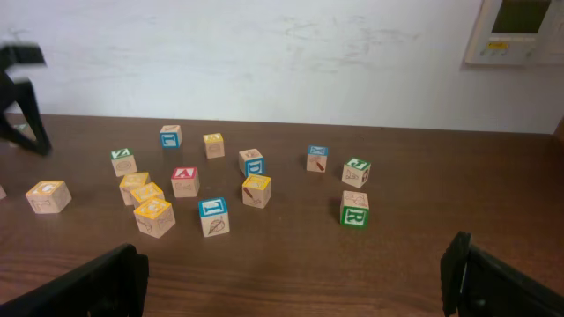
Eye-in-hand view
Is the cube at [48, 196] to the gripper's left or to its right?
Left.

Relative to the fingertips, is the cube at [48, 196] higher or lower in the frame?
Higher.

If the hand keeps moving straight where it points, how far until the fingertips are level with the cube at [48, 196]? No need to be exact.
23 cm.

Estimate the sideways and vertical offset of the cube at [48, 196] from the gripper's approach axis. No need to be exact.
Left 29 cm; down 12 cm.

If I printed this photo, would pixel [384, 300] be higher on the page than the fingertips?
No.

